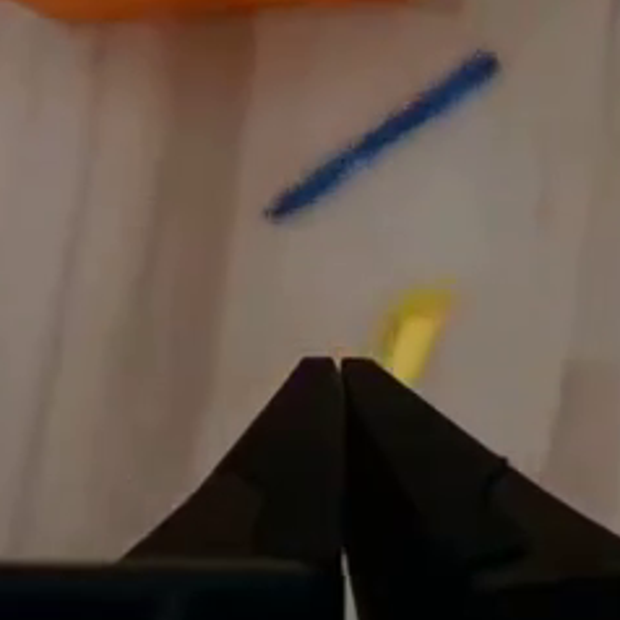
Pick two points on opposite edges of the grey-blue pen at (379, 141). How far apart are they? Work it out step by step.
True size ≈ 8.8 cm
Endpoints: (275, 217), (497, 57)
Size in pixels = √((497 - 275)² + (217 - 57)²) = 274 px
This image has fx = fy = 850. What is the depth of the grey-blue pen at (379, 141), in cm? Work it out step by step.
Distance = focal length · true size / size in pixels = 850 · 8.8 / 274 = 27.3 cm
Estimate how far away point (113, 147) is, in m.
0.273
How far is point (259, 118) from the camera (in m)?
0.273
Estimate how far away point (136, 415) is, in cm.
26.7
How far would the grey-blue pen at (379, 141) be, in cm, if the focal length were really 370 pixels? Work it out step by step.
Distance = focal length · true size / size in pixels = 370 · 8.8 / 274 = 11.9 cm
